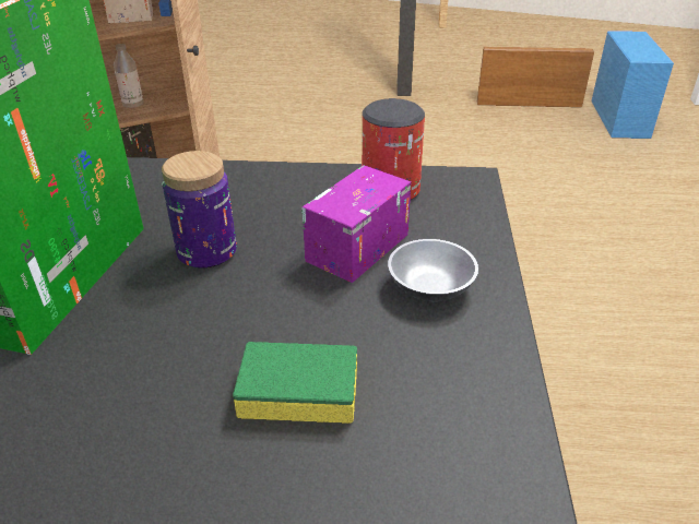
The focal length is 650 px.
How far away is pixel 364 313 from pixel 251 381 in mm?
152

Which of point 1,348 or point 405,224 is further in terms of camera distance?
point 405,224

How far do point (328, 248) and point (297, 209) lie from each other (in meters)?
0.137

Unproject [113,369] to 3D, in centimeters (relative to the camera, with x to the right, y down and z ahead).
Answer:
(-21.3, 9.7, 59.1)

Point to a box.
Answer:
[356,222]

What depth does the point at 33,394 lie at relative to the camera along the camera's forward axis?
568 mm

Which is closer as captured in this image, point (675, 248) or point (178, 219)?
point (178, 219)

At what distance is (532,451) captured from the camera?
0.518m

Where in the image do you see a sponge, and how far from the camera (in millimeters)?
[297, 382], 538 millimeters

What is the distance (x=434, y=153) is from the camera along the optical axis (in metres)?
2.415

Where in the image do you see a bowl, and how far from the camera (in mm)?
[433,269], 697 mm

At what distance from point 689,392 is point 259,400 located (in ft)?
4.266

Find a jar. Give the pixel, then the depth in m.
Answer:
[199,209], 0.657 m

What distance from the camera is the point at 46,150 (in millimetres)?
584

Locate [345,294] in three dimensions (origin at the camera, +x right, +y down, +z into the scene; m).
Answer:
(-0.004, 0.033, 0.672)

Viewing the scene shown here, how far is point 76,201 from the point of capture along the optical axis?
637mm

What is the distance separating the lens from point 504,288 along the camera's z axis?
677mm

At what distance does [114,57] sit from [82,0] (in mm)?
1585

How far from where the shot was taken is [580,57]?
259.6 centimetres

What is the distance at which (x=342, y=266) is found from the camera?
682 millimetres

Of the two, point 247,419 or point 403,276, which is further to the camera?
point 403,276
